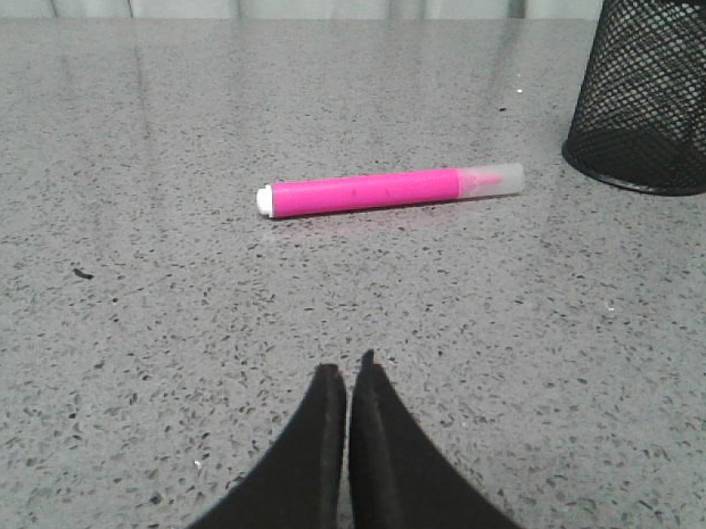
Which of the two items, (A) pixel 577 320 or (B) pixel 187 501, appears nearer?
(B) pixel 187 501

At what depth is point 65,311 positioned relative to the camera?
0.205m

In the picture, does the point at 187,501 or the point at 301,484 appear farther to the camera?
the point at 187,501

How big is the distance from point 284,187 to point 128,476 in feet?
0.458

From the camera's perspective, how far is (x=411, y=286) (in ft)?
0.734

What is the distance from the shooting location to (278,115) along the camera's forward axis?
364mm

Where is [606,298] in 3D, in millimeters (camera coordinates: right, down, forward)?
(99, 13, 221)

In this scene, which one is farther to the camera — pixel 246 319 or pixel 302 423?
pixel 246 319

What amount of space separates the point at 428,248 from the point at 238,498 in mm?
187

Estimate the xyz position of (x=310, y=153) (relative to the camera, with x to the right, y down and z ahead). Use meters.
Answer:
(-0.025, -0.064, 0.320)

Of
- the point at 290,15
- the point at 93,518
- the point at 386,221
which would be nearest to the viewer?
the point at 93,518

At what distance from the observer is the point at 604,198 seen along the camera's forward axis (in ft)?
0.928

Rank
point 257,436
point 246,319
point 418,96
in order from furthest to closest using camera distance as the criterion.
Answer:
point 418,96 → point 246,319 → point 257,436

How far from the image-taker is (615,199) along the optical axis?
0.282 m

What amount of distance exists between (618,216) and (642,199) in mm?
24

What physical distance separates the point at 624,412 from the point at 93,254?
205 millimetres

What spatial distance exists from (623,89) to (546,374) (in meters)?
0.159

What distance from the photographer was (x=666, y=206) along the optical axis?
0.277 m

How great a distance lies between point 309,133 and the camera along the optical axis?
34.2cm

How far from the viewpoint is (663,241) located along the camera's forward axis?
0.254 m

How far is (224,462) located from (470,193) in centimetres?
17.7

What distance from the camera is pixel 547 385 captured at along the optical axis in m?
0.185

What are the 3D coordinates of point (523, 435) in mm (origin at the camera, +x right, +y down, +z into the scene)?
(50, 50, 169)
